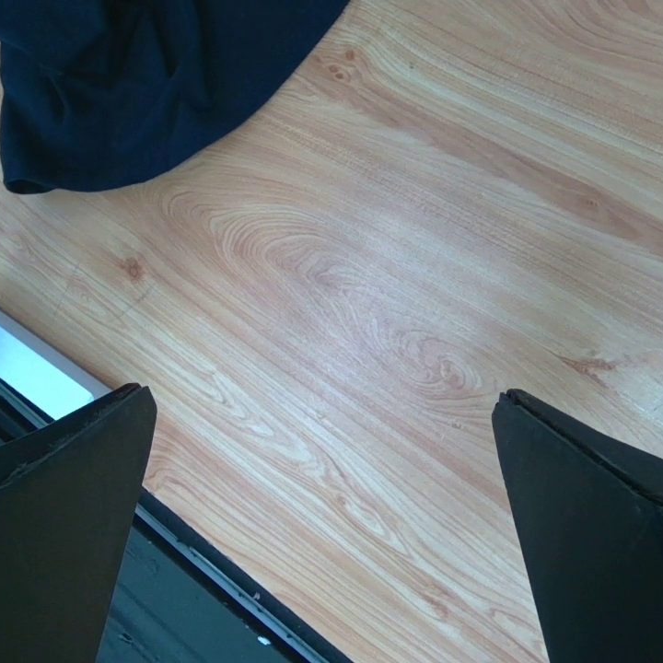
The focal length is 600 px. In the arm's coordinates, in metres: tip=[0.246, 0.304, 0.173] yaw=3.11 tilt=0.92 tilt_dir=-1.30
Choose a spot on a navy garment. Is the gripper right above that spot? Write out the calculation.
Navy garment: pixel (134, 75)
Spot straight below the gripper: (441, 357)
Offset right in the image ≈ -0.172 m
Offset up in the image ≈ 0.162 m
Image right, in the arm's axes = (cos(yaw), sin(yaw)) = (cos(3.11), sin(3.11)) = (-1.000, 0.032)
Image up, in the arm's axes = (-sin(yaw), cos(yaw)) = (-0.032, -1.000)
Move = offset right · image right + offset up · image up = -0.172 · (-1.000, 0.032) + 0.162 · (-0.032, -1.000) = (0.167, -0.168) m
New position = tip + move = (0.246, 0.304) + (0.167, -0.168) = (0.413, 0.136) m
Distance to move = √(0.167² + (-0.168)²) = 0.237 m
Lined up (within 0.02 m)? 0.237 ≥ 0.02, so no
